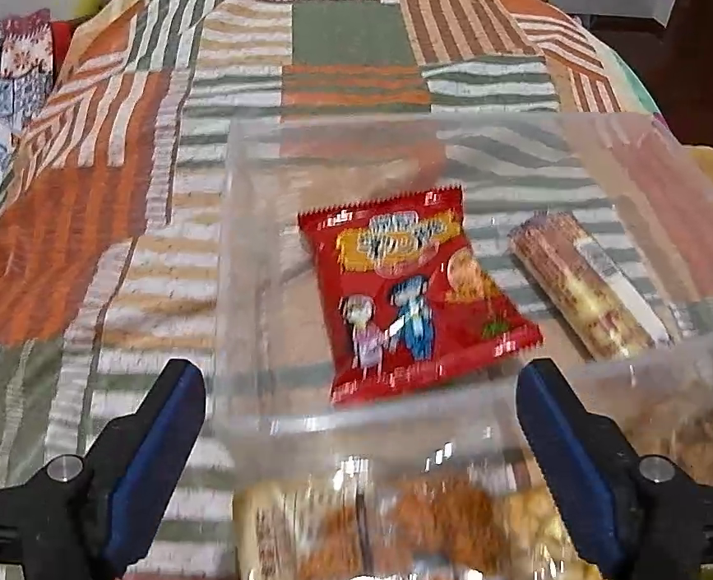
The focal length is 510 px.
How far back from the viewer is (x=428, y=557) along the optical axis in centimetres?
13.3

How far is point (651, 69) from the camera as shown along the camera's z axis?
1.74 m

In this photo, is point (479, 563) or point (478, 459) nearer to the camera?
point (479, 563)

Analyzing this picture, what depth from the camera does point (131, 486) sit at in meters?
0.07

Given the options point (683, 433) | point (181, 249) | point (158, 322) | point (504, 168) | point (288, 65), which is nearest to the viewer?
point (683, 433)

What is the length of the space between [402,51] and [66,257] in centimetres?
33.3

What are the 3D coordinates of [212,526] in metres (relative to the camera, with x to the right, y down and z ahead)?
(-0.060, 0.101, 0.192)

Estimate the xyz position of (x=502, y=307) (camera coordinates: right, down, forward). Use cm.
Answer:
(6.3, 0.8, 21.4)

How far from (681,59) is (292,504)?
2444mm

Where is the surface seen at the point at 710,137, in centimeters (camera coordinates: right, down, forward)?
(134.1, -53.7, 150.5)

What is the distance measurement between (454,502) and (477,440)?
1.06 inches

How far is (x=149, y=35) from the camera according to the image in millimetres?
428

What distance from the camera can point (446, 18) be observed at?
17.83 inches

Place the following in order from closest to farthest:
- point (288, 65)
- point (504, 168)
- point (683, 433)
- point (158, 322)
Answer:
point (683, 433)
point (158, 322)
point (504, 168)
point (288, 65)

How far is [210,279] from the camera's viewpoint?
27.0 centimetres

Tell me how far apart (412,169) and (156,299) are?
0.585 ft

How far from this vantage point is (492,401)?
15.5 cm

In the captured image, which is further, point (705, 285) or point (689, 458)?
point (705, 285)

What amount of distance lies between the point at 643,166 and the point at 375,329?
0.921 ft

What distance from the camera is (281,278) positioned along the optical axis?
0.27m

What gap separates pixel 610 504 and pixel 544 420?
0.03 meters

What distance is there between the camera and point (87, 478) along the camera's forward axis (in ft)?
0.23

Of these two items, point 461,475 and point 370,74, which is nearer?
point 461,475
